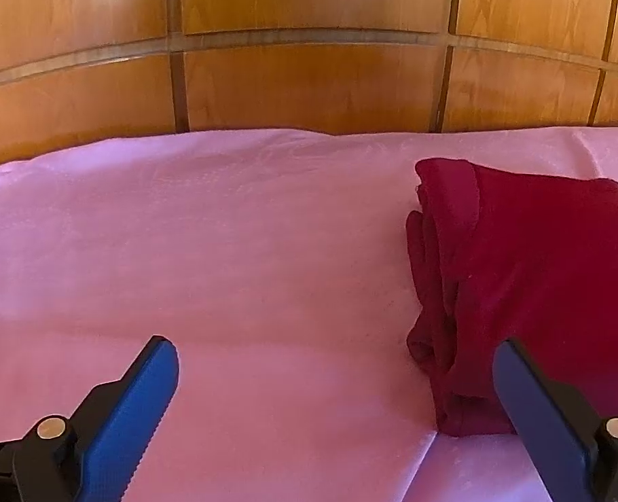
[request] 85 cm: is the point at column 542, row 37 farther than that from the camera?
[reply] no
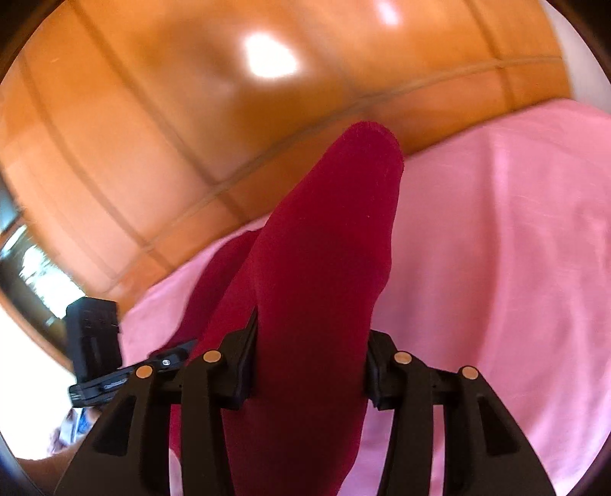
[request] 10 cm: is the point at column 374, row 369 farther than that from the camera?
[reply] no
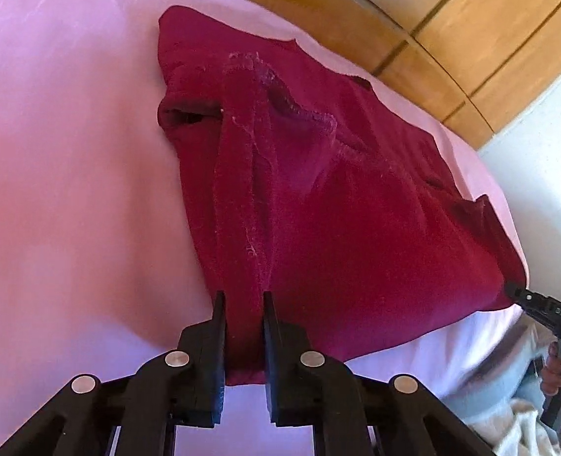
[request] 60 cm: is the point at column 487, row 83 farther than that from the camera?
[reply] yes
